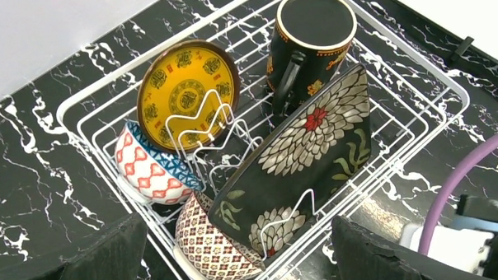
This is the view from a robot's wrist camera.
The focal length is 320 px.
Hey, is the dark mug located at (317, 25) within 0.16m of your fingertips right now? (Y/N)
N.
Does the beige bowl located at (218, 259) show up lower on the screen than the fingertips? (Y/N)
Y.
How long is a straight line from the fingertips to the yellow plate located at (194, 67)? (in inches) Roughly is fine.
12in.
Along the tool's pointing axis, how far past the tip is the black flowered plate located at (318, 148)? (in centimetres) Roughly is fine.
18cm.
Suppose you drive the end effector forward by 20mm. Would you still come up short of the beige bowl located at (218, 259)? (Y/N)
Y.
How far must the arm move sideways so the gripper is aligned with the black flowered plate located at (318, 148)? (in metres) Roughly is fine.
Right by 0.08m.
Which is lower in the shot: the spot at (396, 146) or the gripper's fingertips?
The gripper's fingertips.
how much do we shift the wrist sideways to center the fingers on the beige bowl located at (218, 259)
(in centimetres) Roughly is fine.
Left by 2cm.
